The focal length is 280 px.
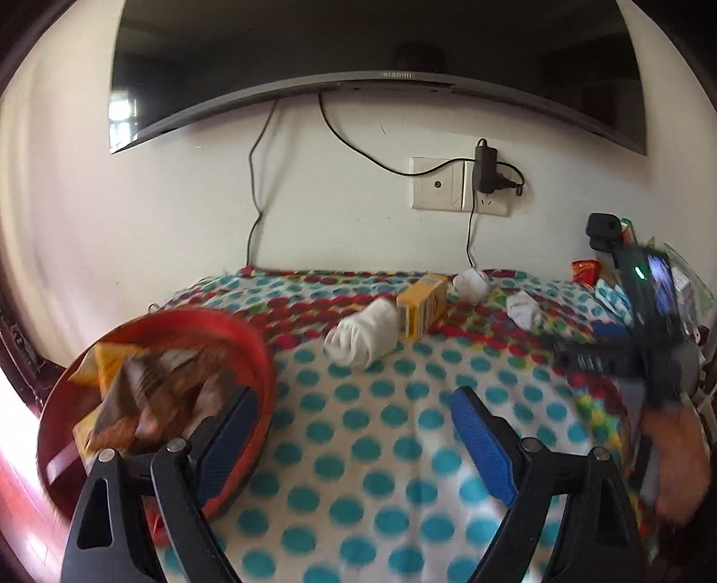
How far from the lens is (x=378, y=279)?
45.6 cm

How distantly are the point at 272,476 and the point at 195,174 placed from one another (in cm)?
48.9

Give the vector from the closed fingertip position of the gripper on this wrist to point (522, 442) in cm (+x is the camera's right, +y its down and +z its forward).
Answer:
(5.4, 0.7, -6.3)

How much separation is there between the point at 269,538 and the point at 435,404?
0.592 ft

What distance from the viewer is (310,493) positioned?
6.61 inches

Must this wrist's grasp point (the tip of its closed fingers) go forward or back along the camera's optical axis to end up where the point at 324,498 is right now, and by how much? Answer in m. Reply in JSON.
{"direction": "forward", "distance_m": 0.035}

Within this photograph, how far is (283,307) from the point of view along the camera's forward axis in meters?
0.392

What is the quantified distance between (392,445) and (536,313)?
0.257 m

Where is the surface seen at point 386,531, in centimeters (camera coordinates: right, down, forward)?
(2.2, 15.0, 14.0)

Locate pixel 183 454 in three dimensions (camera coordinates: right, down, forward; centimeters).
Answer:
(-5.1, 4.4, 6.3)

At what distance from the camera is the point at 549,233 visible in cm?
40.6

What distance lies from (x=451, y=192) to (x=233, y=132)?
1.221 ft

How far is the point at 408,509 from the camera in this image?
15.4 centimetres

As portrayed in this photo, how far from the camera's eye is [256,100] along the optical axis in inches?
11.24

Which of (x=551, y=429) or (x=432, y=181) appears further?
(x=432, y=181)

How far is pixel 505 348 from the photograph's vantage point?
0.296m

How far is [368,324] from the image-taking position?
0.262 meters

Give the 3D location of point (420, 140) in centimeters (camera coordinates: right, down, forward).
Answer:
(10.2, -25.7, 35.5)

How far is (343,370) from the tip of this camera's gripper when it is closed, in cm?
15.5

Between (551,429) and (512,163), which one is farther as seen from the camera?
(512,163)

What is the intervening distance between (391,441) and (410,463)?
0.084 ft

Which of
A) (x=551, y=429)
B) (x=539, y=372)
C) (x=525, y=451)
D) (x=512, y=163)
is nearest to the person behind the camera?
(x=525, y=451)

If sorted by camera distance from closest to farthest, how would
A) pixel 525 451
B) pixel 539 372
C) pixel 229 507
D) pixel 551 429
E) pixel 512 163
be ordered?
pixel 525 451 → pixel 229 507 → pixel 551 429 → pixel 539 372 → pixel 512 163

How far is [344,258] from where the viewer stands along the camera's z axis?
474 mm

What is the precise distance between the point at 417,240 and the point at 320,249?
167 mm

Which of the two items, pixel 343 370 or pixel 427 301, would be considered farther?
pixel 427 301

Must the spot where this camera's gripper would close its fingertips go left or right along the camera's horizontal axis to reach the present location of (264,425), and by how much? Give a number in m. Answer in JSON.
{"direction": "left", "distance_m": 0.065}
